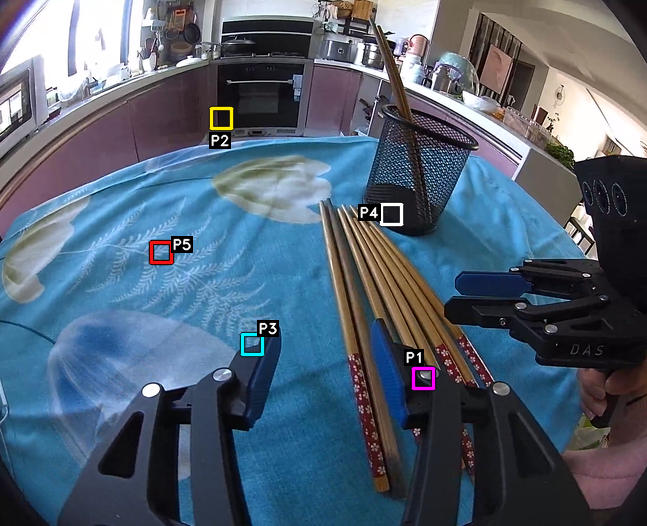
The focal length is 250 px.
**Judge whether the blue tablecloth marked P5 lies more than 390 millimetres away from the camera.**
no

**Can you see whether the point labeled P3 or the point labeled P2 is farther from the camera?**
the point labeled P2

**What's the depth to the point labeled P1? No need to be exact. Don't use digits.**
seventy-one millimetres

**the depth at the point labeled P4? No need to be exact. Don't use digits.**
two hundred fifteen millimetres

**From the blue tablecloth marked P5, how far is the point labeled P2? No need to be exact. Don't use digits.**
two thousand three hundred twenty-three millimetres

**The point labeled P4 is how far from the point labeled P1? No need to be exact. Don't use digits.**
one hundred sixty-seven millimetres

